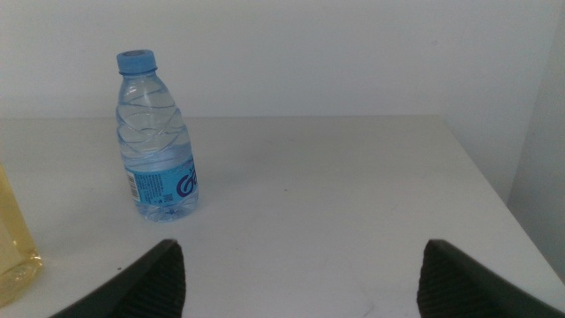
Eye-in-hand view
If you're looking at the blue cap at (136,61) in the image and want to look at the yellow tea bottle at (20,261) next, which way do you shift your gaze, left or right?
left
In a mirrored copy of the camera image, which side of the blue cap at (136,61) would the yellow tea bottle at (20,261) appear on: right or left?
right
Does a band rising from the image's bottom edge touch the blue cap at (136,61) before it touches the yellow tea bottle at (20,261)?
no
